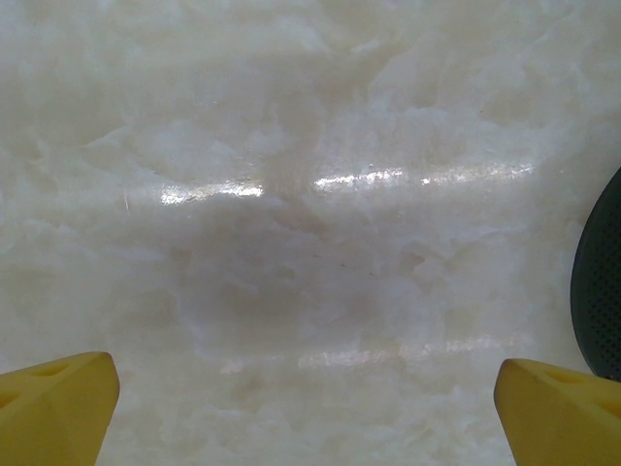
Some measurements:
the spot at pixel (487, 187) range from camera = 20 centimetres.
depth at the spot at pixel (81, 176) = 19 centimetres.
the spot at pixel (124, 348) depth from viewpoint = 21 centimetres.
